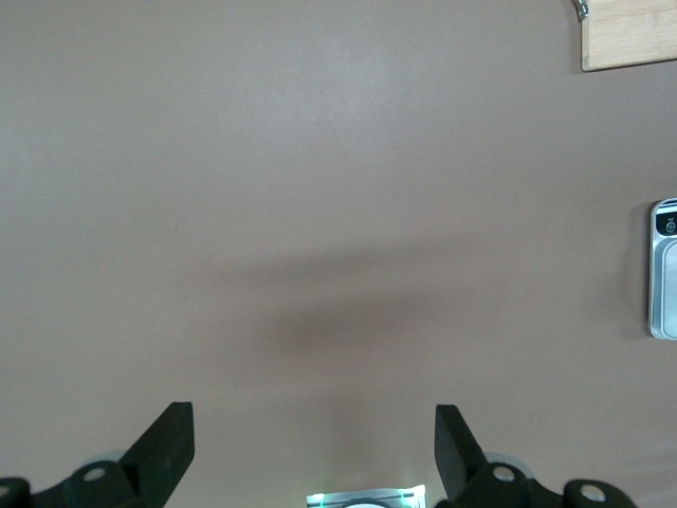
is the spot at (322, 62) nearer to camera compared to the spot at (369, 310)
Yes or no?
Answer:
Yes.
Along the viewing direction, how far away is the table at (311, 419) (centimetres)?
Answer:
63.4 centimetres.
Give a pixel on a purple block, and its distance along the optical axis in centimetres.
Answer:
Can't see any purple block.
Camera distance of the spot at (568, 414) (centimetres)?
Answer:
63.4 centimetres.
